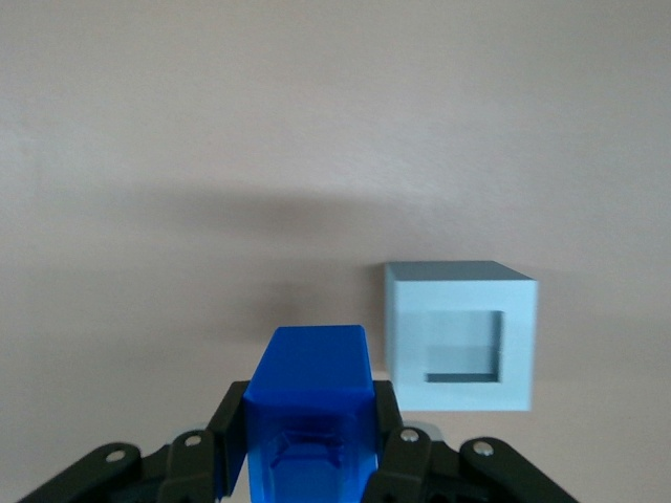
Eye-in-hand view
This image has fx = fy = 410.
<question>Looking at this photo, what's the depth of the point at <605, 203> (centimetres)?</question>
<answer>I'd estimate 32.8 centimetres.</answer>
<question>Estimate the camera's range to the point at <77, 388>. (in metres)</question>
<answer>It's roughly 0.357 metres from the lens.</answer>
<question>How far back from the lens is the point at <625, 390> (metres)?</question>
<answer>Close to 0.348 metres.</answer>
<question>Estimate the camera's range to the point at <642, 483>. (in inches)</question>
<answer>Maybe 14.1 inches.</answer>
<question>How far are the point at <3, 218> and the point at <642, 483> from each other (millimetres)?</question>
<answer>About 602 millimetres, straight-line.</answer>
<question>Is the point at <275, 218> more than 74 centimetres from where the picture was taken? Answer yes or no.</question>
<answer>no</answer>
